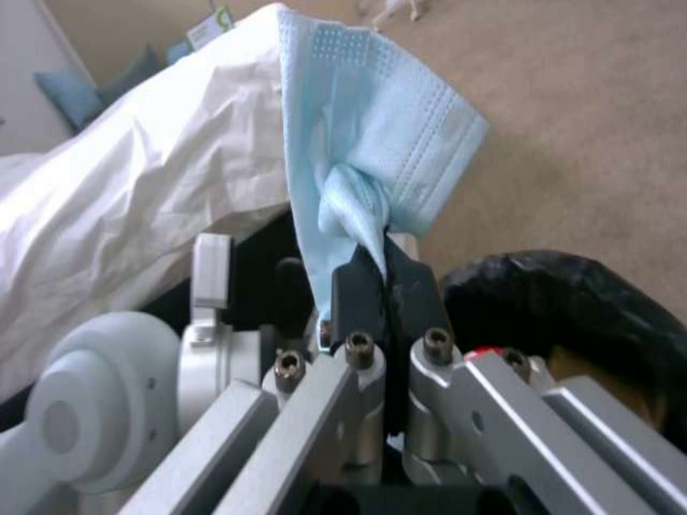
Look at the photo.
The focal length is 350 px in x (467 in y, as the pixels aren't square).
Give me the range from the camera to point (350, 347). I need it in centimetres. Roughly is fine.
9 centimetres, roughly.
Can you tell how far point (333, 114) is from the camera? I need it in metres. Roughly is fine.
Close to 0.12 metres.
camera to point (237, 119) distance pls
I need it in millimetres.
Approximately 580 millimetres.
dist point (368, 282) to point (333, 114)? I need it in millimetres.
Roughly 45 millimetres in a straight line.
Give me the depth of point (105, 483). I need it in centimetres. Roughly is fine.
It's roughly 26 centimetres from the lens.
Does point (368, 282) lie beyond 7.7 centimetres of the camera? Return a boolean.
True
